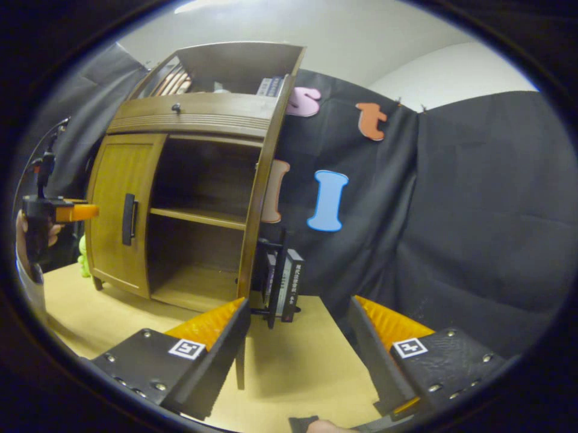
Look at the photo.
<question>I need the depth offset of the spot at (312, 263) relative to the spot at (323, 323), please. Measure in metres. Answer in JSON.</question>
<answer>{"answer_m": 0.285}</answer>
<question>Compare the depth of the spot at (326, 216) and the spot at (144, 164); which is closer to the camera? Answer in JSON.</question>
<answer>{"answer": "spot at (144, 164)"}</answer>
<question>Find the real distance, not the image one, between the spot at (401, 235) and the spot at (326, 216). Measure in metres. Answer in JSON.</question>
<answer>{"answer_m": 0.432}</answer>
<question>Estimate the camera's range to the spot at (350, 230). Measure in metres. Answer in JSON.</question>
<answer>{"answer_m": 0.865}</answer>
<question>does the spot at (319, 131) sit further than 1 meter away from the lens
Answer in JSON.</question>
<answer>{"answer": false}</answer>
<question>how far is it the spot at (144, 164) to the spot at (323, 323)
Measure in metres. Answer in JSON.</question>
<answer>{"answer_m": 0.781}</answer>
